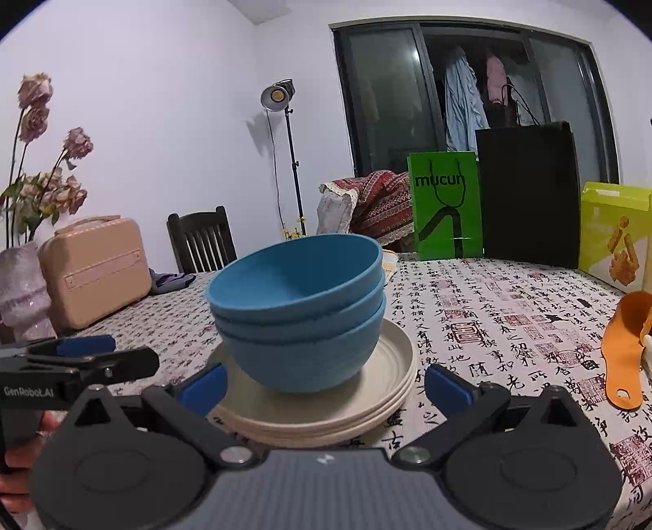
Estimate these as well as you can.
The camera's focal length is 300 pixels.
The segment joining the dark wooden chair @ <202, 241> and the beige case @ <95, 270> has a length of 713 millimetres.
Along the camera's viewing axis, the black bag @ <527, 193> is 569 millimetres out.
The camera depth at the beige case @ <95, 270> is 600 millimetres.
Taking the table @ <489, 326> as the reference, the green bag @ <446, 206> is farther away by 332 millimetres.
